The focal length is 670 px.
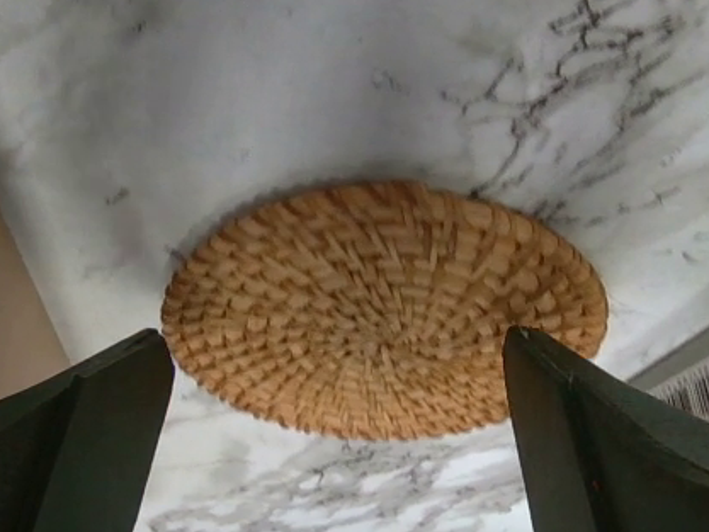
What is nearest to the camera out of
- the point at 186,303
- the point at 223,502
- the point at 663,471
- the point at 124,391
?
the point at 663,471

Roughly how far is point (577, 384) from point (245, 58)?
0.244 ft

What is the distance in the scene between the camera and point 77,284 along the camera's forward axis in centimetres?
15.8

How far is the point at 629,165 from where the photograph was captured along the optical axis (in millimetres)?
123

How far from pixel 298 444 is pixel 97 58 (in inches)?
6.05

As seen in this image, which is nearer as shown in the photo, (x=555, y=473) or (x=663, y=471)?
(x=663, y=471)

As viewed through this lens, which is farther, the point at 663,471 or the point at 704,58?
the point at 704,58

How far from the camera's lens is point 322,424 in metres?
0.199

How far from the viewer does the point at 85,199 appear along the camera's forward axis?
0.135 meters

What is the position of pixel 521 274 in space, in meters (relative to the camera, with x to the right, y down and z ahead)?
(0.036, 0.002, 0.142)

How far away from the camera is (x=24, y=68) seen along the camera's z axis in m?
0.110

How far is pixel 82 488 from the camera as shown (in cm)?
10.3

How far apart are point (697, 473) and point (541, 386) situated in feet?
0.167

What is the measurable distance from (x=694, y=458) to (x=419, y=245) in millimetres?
71

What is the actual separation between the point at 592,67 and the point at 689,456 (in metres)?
0.063

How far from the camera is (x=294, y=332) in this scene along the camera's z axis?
0.530 ft

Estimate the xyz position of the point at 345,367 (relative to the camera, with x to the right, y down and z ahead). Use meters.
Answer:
(-0.002, 0.027, 0.174)

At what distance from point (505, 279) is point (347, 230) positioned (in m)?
0.037

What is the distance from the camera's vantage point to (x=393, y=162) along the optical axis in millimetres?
125

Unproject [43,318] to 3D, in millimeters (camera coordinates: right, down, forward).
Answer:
(-77, 13, 166)

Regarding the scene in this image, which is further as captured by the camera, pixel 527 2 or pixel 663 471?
pixel 527 2

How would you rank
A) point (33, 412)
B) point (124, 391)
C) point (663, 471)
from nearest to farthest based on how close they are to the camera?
point (663, 471) → point (33, 412) → point (124, 391)

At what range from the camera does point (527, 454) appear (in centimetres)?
13.0
